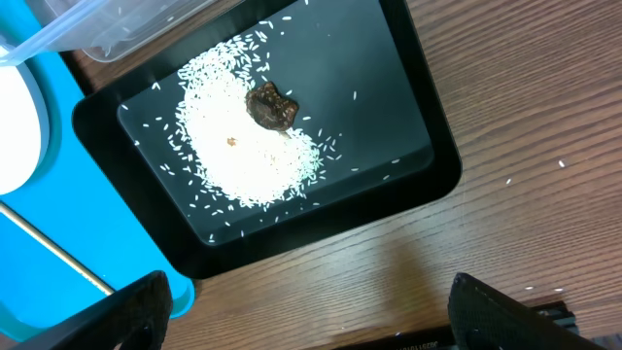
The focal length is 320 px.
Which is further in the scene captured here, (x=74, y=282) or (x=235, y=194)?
(x=74, y=282)

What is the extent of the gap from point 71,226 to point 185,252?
0.14 m

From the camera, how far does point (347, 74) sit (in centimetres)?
25.2

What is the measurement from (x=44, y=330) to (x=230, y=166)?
376mm

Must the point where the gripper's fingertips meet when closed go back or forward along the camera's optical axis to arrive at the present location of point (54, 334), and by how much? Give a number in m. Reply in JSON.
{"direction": "back", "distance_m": 0.036}

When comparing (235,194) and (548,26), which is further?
(235,194)

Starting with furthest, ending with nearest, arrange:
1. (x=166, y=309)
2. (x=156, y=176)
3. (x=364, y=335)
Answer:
(x=364, y=335), (x=156, y=176), (x=166, y=309)

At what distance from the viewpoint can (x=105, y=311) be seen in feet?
0.22

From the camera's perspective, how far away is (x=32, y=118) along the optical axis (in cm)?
28.5

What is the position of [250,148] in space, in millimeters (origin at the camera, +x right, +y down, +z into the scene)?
(-52, -23, 285)

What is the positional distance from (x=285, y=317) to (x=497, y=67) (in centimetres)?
32.5

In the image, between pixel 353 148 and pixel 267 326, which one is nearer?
pixel 353 148

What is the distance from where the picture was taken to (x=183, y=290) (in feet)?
1.20

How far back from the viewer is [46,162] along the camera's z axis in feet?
1.05

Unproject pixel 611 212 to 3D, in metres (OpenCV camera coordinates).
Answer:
(0.264, 0.034, 0.272)

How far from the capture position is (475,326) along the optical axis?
0.264 feet

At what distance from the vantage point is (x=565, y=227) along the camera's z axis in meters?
0.28

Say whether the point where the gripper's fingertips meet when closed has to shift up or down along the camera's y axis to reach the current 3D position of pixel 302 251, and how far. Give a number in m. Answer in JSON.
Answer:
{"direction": "down", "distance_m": 0.045}

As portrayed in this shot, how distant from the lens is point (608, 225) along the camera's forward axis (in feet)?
0.91

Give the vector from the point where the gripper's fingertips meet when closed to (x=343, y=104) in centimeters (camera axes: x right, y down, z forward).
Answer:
(2.9, -9.2, 16.6)

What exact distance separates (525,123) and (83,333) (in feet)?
0.98

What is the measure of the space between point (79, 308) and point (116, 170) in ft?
0.80

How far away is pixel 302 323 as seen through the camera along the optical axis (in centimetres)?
36.3

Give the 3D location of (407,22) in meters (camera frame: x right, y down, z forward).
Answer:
(0.065, -0.098, 0.205)

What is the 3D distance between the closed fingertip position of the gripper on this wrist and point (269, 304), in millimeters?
291

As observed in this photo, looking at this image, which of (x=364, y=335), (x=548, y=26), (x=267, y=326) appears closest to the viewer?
(x=548, y=26)

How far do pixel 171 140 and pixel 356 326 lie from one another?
27.9 cm
